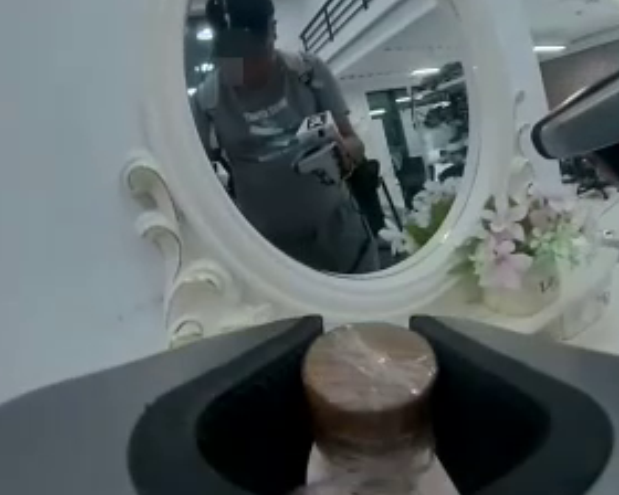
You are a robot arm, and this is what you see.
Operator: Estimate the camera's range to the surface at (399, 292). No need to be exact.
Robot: Roughly 455 millimeters from the viewpoint.
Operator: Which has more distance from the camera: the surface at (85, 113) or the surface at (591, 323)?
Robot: The surface at (591, 323), it's more distant.
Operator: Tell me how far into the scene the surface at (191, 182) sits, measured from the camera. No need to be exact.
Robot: Maybe 347 millimeters.
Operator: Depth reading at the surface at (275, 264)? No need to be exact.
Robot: Somewhere near 395 millimeters.
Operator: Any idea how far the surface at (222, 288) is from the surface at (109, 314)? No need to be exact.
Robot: It's about 138 millimeters.
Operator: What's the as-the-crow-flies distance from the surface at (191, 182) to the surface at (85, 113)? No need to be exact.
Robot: Around 139 millimeters, point to point.
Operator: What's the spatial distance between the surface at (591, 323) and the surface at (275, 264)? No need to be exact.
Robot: Around 517 millimeters.
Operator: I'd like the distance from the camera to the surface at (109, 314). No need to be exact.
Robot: It's about 378 millimeters away.
